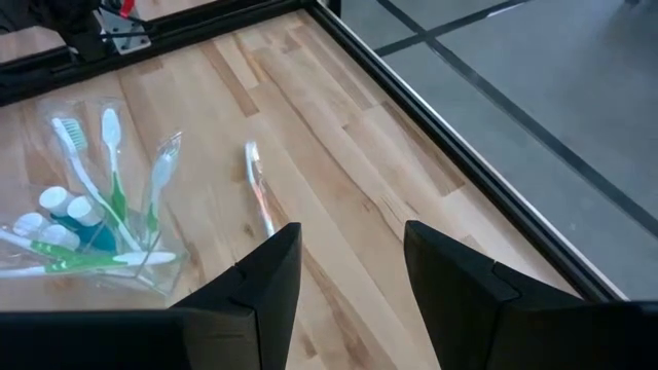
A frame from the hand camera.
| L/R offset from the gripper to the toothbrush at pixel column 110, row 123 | Left: 19 cm. |
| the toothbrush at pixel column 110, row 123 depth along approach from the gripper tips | 18 cm. |
